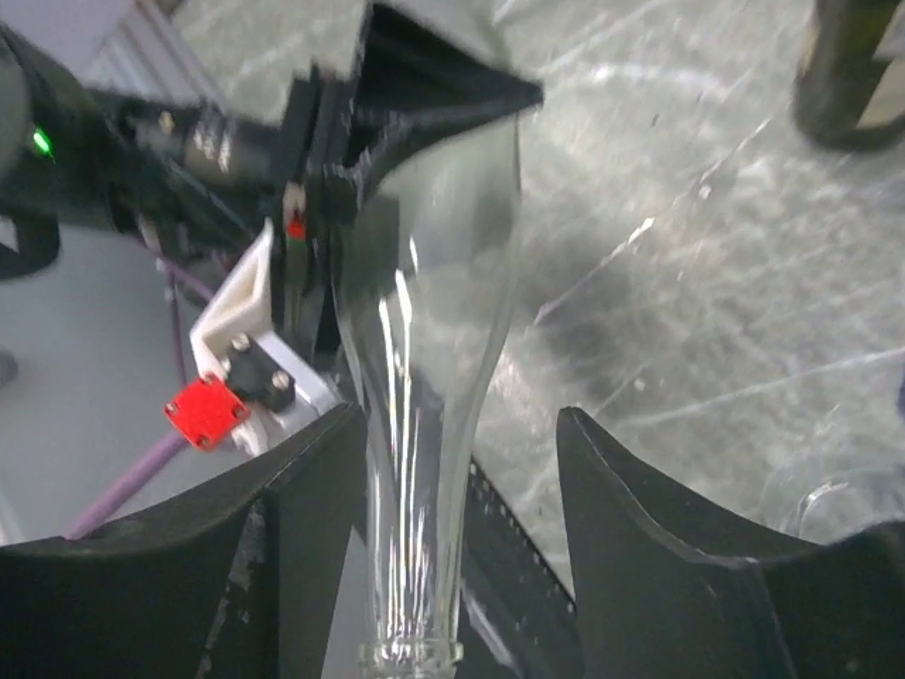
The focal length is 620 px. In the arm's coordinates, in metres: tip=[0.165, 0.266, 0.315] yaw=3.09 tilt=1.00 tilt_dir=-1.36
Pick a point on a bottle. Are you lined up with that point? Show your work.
Bottle: pixel (883, 48)
Spot straight below the gripper: (638, 395)
Offset right in the image ≈ 0.131 m
Offset up in the image ≈ 0.158 m
Image right, in the arm's axes = (cos(yaw), sin(yaw)) = (cos(3.09), sin(3.09)) = (-0.999, 0.052)
Image up, in the arm's axes = (-sin(yaw), cos(yaw)) = (-0.052, -0.999)
Move = offset right × image right + offset up × image up = 0.131 × (-0.999, 0.052) + 0.158 × (-0.052, -0.999) = (-0.139, -0.151) m
Target = tip + move = (0.165, 0.266) + (-0.139, -0.151) = (0.026, 0.115) m
Distance to move = √((-0.139)² + (-0.151)²) = 0.205 m
Lined up (within 0.02 m)? 0.205 ≥ 0.02, so no
